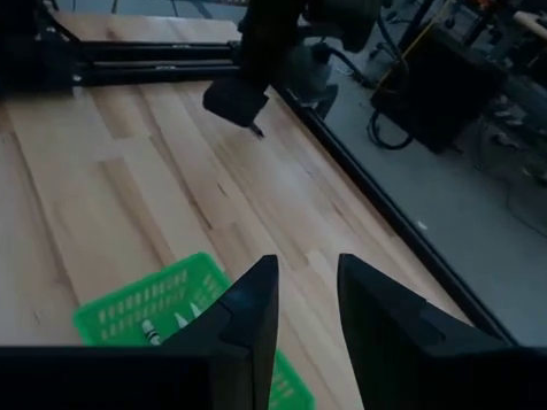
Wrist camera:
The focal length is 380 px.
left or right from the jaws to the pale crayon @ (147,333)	Left
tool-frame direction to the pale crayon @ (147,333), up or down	Down
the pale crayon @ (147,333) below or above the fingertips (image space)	Below
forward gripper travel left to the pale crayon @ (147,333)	15.9 cm
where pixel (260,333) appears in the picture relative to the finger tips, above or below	Below
